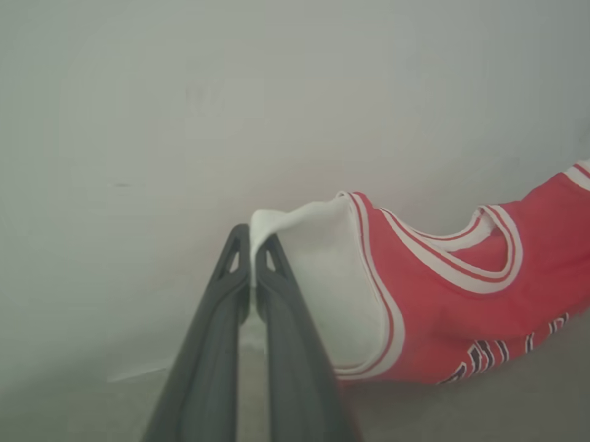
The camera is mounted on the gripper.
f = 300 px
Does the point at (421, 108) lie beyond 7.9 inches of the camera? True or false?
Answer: true
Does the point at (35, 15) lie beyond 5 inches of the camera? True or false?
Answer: true
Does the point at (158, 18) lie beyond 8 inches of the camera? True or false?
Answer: true
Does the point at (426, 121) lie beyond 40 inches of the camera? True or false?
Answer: false
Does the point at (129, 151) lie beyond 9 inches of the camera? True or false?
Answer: true
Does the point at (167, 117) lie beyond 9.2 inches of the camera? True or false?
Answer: true
